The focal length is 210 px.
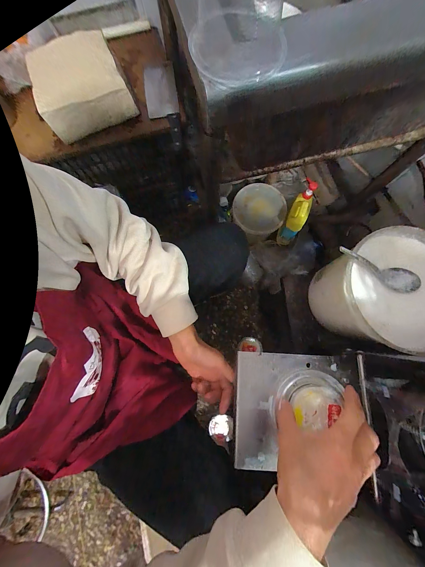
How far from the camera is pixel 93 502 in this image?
0.797 m

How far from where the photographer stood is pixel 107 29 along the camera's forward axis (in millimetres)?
582

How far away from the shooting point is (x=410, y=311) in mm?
361

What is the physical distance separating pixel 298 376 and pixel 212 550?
0.767ft

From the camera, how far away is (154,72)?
56.2 cm

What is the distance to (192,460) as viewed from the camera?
0.473 meters

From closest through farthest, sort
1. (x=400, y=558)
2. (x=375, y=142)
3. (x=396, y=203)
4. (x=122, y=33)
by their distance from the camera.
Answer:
(x=400, y=558) → (x=375, y=142) → (x=122, y=33) → (x=396, y=203)

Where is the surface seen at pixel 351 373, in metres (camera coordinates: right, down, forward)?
(0.232, 0.150, 0.357)

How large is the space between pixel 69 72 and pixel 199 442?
0.902m

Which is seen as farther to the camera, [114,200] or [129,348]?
[129,348]

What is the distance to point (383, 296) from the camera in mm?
368

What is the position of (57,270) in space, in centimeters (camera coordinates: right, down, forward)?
(-22.2, -1.8, 30.5)

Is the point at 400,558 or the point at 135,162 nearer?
the point at 400,558

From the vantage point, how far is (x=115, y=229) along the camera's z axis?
368 millimetres

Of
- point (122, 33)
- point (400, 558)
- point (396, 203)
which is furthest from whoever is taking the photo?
point (396, 203)

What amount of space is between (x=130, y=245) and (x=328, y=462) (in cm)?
41.1

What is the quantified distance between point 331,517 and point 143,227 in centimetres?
45.4

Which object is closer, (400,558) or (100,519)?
(400,558)

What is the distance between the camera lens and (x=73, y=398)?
335mm

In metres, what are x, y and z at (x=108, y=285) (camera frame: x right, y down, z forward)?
(-0.228, 0.004, 0.465)

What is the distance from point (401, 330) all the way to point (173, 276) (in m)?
0.397

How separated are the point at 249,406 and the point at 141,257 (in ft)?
1.045

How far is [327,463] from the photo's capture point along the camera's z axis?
0.237 meters
